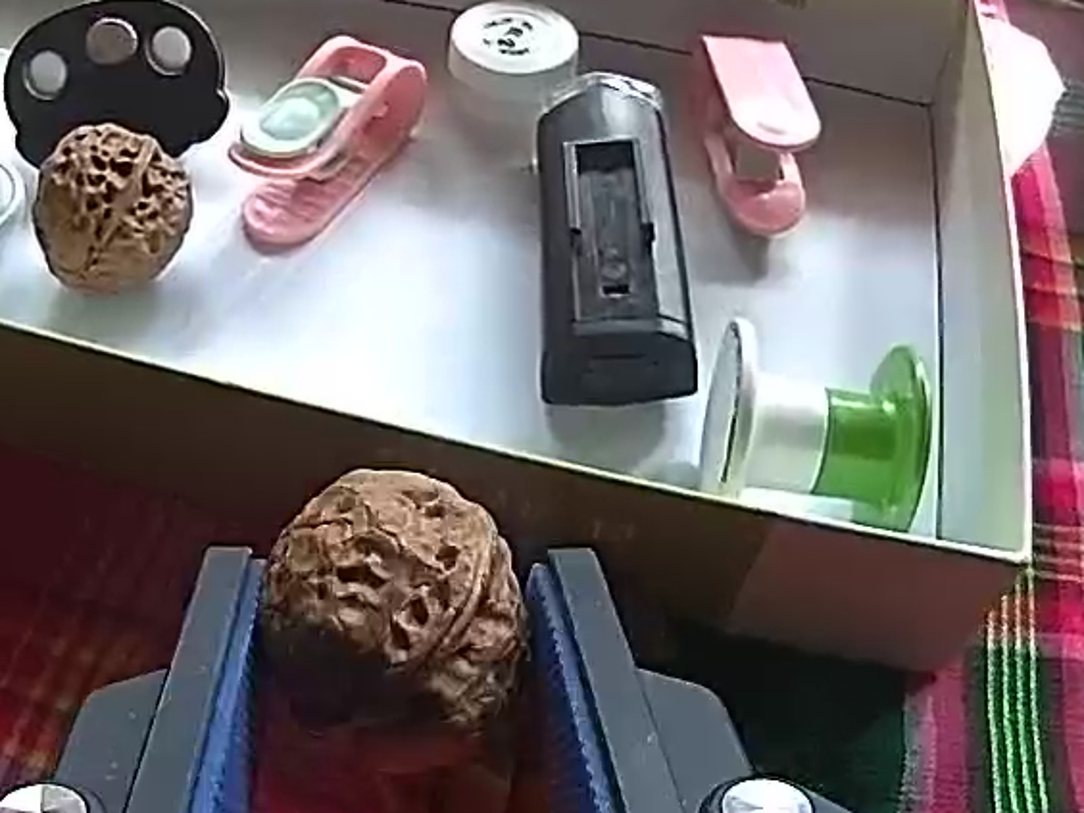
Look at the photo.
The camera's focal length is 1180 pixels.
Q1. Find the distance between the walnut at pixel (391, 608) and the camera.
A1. 103mm

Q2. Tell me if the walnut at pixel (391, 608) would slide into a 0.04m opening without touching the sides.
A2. yes

